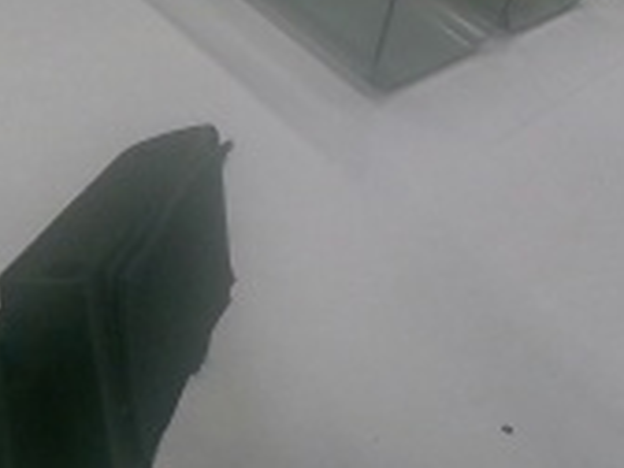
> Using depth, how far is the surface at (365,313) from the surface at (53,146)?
Approximately 0.079 m.
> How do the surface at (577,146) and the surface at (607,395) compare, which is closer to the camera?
It looks like the surface at (607,395) is nearer.
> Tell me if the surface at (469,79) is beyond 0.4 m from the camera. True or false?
False.
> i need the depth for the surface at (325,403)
Depth: 0.155 m.
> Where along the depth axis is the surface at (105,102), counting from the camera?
Maybe 0.199 m.
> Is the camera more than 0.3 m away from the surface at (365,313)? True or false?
False.
